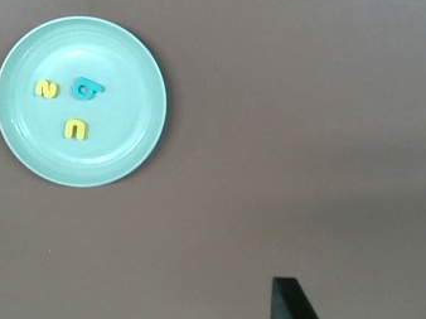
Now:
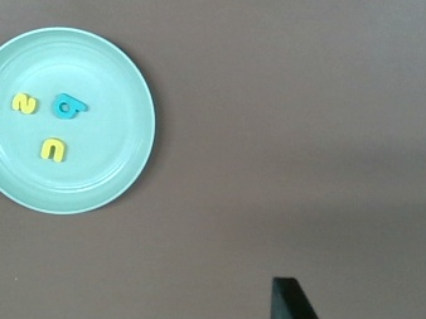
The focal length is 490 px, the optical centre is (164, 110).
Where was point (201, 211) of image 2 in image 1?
[214, 175]
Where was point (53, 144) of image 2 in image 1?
[75, 124]
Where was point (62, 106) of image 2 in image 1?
[80, 89]
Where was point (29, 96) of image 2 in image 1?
[50, 82]
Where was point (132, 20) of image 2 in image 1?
[139, 6]
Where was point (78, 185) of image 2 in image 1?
[100, 160]
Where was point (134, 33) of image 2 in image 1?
[141, 17]
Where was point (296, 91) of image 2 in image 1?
[293, 59]
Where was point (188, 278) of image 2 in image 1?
[207, 238]
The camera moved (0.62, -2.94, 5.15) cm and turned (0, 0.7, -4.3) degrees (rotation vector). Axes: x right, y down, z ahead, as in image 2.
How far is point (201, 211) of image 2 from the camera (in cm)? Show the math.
Match in image 1: (214, 175)
Lens distortion: small
Without the rotation = (214, 175) rotated by (0, -0.7, 4.3) degrees = (203, 178)
Parallax in y = 178 − 211 = -33 px
Pixels from centre = 178 − 110 = 68 px
Depth = (focal length × move down − pixels from centre × move ahead) ÷ parallax = (490 × (-2.94) − 68 × 5.15) ÷ (-33) = (-1440.6 − 350.2) ÷ (-33) = -1790.8 ÷ (-33) = 54.3 cm
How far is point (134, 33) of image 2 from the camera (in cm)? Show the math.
Match in image 1: (141, 17)
Lens distortion: small
Without the rotation = (141, 17) rotated by (0, -0.7, 4.3) degrees = (142, 15)
Parallax in y = 15 − 33 = -18 px
Pixels from centre = 15 − 110 = -95 px
Depth = (focal length × move down − pixels from centre × move ahead) ÷ parallax = (490 × (-2.94) − (-95) × 5.15) ÷ (-18) = (-1440.6 − (-489.25)) ÷ (-18) = -951.35 ÷ (-18) = 52.9 cm
